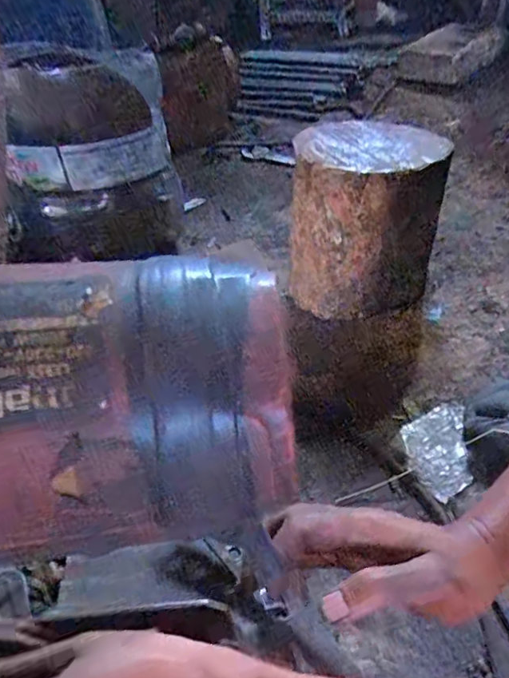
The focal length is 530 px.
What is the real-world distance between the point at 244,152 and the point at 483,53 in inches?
29.42

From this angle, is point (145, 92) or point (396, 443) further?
point (145, 92)

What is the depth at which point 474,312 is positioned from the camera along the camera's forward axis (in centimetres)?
69.8

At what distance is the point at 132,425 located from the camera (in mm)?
162

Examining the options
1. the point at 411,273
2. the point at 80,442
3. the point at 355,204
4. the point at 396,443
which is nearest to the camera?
the point at 80,442

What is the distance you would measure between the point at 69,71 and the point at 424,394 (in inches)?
23.89

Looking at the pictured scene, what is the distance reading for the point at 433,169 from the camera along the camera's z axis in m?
0.628

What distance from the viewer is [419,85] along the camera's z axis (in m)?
1.449

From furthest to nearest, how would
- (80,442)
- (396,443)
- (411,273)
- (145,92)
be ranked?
(145,92), (411,273), (396,443), (80,442)

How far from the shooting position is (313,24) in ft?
6.768

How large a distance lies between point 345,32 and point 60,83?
1.570m

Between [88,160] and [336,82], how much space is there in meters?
0.939

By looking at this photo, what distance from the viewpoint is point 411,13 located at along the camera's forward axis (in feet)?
6.817

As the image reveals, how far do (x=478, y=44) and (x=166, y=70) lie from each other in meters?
0.825

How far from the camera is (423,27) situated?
2.083 metres

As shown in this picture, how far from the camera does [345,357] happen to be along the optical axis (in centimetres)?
66.3

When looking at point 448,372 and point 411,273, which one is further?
point 411,273

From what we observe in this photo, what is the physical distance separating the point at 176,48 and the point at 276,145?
0.270 meters

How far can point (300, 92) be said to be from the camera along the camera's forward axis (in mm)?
1446

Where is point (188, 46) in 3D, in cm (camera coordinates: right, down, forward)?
(-12.9, -61.3, 123.6)

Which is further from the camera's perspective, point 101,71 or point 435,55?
point 435,55

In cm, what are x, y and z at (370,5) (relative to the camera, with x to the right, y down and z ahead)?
(44.9, -123.9, 209.7)

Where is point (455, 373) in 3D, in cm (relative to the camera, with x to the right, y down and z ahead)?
(24.2, 4.2, 61.2)
